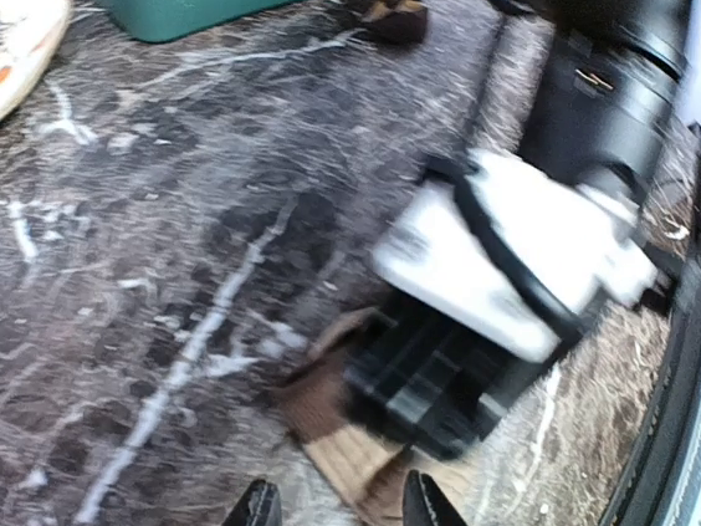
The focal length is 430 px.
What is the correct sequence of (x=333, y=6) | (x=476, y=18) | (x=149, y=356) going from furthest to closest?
(x=476, y=18) > (x=333, y=6) > (x=149, y=356)

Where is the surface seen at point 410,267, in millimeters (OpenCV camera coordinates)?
(11, 1, 75)

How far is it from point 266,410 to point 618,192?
0.499 feet

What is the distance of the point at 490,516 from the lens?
0.167 metres

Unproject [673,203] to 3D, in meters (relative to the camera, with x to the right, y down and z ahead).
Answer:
(0.326, -0.061, 0.343)

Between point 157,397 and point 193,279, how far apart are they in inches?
2.12

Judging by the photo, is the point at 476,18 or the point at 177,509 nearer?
the point at 177,509

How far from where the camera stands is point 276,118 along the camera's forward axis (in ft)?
0.763

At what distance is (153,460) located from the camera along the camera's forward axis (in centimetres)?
14.0

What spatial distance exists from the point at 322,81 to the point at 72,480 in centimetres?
25.8

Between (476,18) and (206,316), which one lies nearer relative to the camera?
(206,316)

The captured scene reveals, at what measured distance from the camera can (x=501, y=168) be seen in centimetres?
9.3

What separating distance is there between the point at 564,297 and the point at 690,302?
336 mm

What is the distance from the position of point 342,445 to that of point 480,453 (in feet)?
0.229

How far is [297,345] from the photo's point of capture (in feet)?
0.589

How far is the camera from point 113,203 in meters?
0.181

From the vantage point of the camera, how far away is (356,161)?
0.235 metres

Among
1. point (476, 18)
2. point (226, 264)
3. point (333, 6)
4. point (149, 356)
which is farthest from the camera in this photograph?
point (476, 18)

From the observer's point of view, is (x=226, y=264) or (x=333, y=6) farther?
(x=333, y=6)

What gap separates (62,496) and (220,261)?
12.3 centimetres

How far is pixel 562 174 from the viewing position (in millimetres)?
124

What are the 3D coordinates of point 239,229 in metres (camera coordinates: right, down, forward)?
(-0.052, -0.016, 0.195)

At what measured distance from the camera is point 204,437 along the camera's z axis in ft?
0.495
